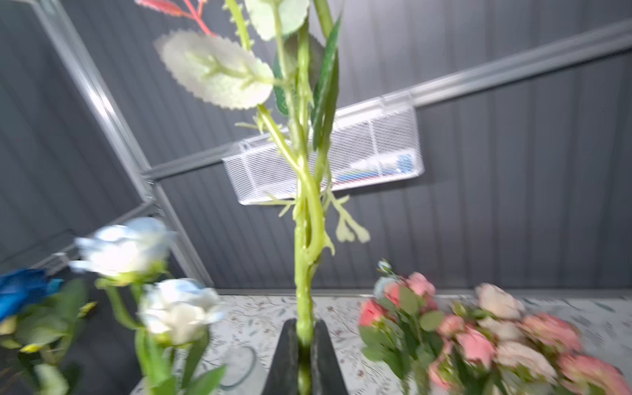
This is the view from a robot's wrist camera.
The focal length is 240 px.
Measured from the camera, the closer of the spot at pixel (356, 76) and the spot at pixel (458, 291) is the spot at pixel (356, 76).
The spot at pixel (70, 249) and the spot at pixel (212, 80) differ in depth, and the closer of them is the spot at pixel (212, 80).
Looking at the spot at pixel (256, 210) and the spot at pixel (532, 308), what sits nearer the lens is the spot at pixel (532, 308).
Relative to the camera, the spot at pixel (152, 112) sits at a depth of 67 cm.
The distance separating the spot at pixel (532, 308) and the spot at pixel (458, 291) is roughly 14 cm.
